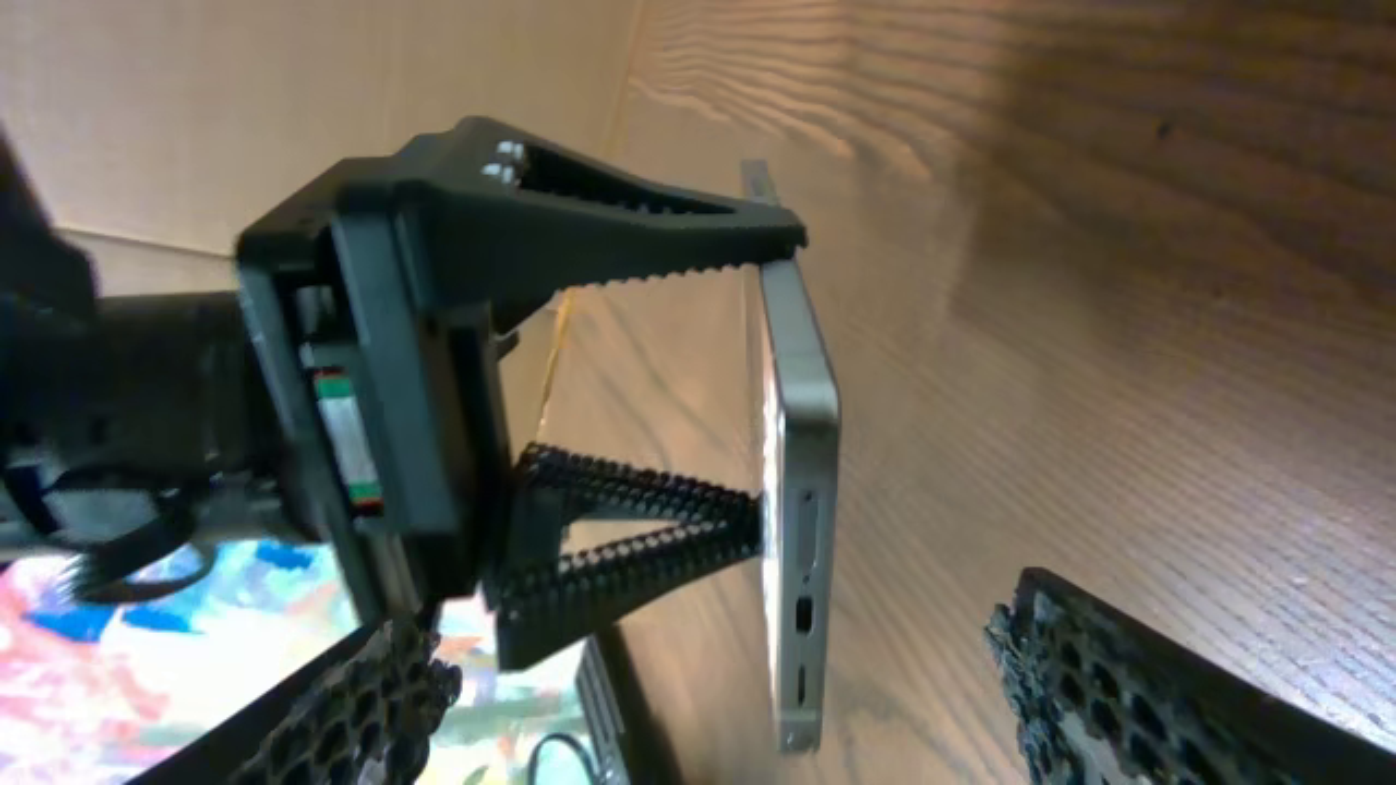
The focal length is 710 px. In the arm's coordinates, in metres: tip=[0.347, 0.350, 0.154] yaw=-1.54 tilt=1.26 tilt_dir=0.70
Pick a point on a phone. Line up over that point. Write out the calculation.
Phone: pixel (792, 373)
Where the gripper would land: (1323, 671)
Gap right in the picture ≈ 0.010 m (measured parallel to the ground, though from here the point appears left of the landing spot)
Gap up in the picture ≈ 0.040 m
Picture right, in the arm's axes = (cos(yaw), sin(yaw)) = (cos(-1.54), sin(-1.54)) = (0.031, -1.000)
Picture up, in the arm's axes = (-sin(yaw), cos(yaw)) = (1.000, 0.031)
Move = gap right × picture right + gap up × picture up = 0.010 × (0.031, -1.000) + 0.040 × (1.000, 0.031) = (0.040, -0.009) m
New position = tip + move = (0.347, 0.350) + (0.040, -0.009) = (0.387, 0.341) m
Distance to move = √(0.040² + (-0.009)²) = 0.041 m
Lined up before the move (within 0.02 m)? 0.041 ≥ 0.02, so no
